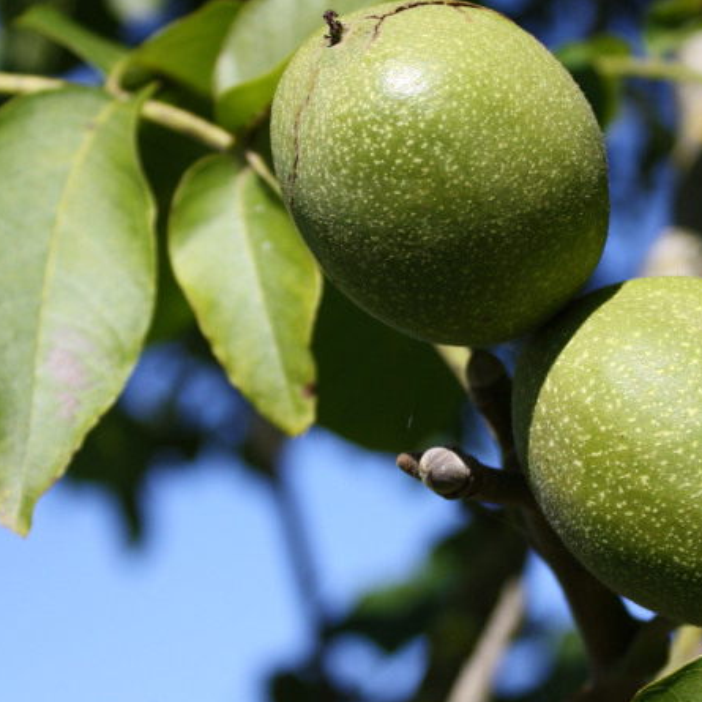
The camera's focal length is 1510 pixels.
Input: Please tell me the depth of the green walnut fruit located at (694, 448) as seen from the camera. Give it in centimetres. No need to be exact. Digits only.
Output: 17
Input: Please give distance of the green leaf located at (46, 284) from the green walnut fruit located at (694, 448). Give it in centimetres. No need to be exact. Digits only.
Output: 9
